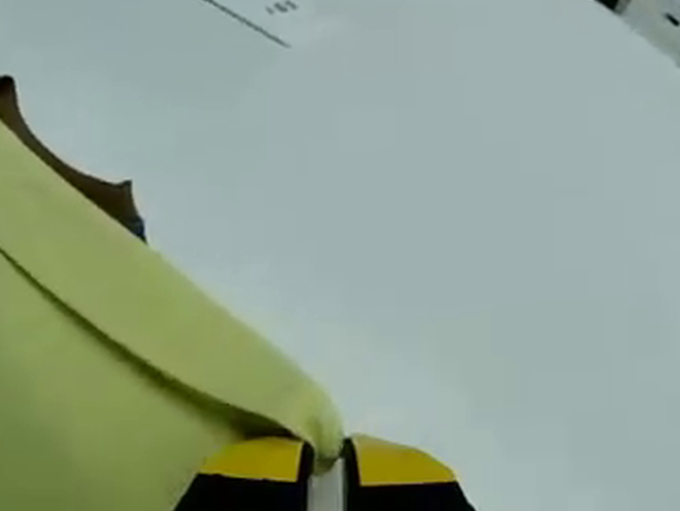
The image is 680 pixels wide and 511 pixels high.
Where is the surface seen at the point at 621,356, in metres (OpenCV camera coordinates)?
(0.135, 0.050, 0.175)

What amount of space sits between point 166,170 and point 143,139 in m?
0.023

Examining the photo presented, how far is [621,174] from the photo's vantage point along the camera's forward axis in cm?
25.6

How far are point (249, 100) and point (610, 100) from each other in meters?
0.313

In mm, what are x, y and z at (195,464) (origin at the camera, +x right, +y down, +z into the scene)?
(-40, 60, 110)

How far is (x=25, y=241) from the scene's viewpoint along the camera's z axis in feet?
0.415

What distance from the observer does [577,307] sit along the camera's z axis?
184 millimetres

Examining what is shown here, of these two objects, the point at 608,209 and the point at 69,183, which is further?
the point at 608,209

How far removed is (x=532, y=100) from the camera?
0.273m

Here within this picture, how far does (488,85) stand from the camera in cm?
26.8

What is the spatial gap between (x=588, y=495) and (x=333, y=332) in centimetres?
12.5

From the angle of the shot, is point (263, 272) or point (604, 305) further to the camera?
point (604, 305)

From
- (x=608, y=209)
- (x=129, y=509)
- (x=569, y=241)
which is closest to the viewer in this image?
(x=129, y=509)

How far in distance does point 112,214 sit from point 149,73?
0.320 ft

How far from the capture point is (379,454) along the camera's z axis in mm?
98

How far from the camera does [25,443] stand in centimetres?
9.8

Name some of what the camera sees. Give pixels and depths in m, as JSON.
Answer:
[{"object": "smooth white table", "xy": [461, 176], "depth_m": 0.210}, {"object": "brown template", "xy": [106, 193], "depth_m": 0.154}]

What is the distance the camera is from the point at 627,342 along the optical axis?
180 mm
